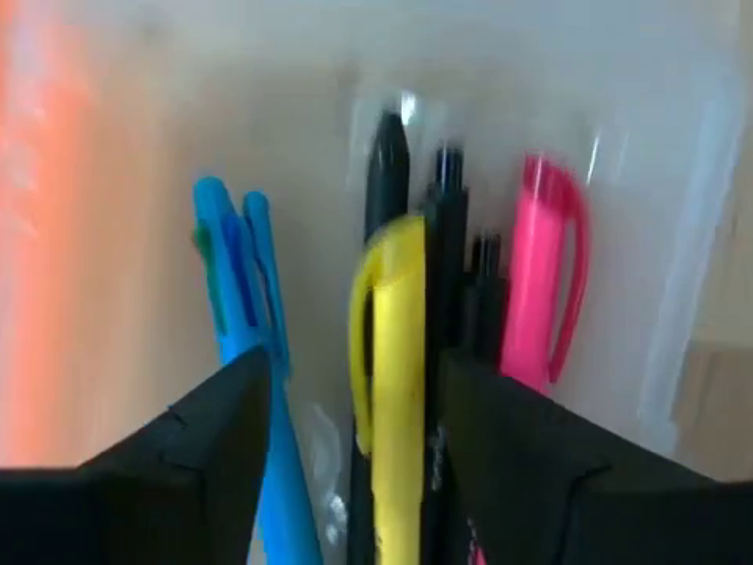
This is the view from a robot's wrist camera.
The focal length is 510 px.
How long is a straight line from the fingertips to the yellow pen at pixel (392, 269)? Around 2.5 cm.
